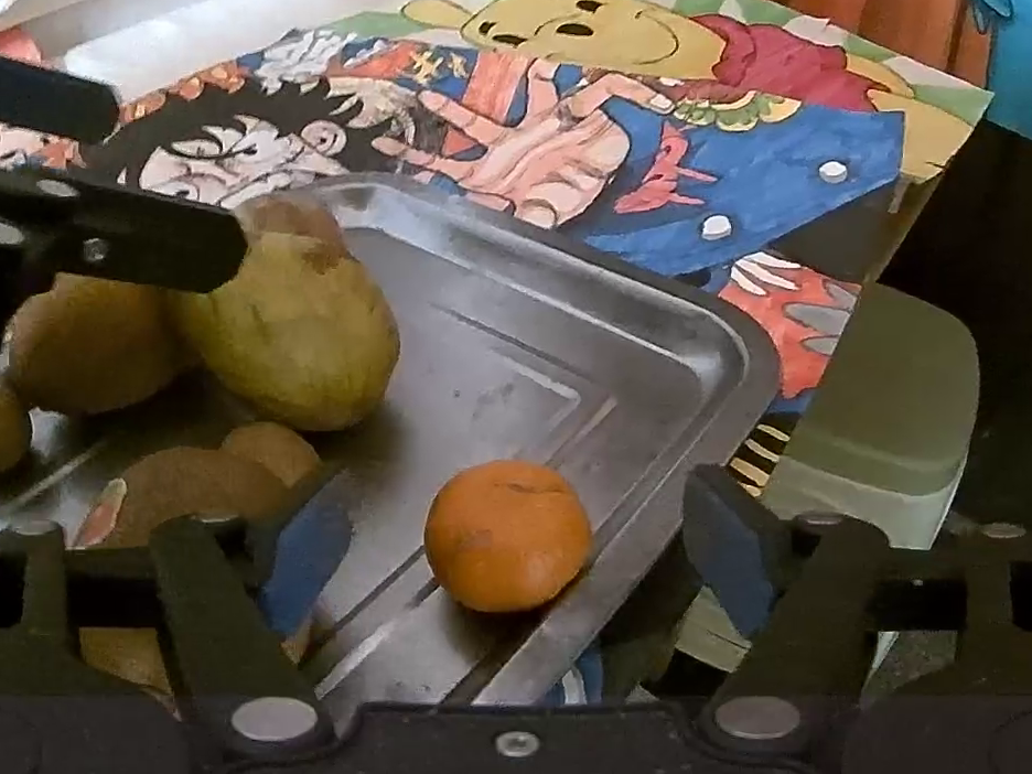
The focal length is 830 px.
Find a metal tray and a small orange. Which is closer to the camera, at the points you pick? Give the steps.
Metal tray: at (548, 351), depth ≈ 26.0 cm
Small orange: at (505, 535), depth ≈ 17.1 cm
Compare the depths: 17.1 < 26.0
Closer: small orange
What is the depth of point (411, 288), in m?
0.287
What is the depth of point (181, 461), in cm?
16.3
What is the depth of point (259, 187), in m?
0.347
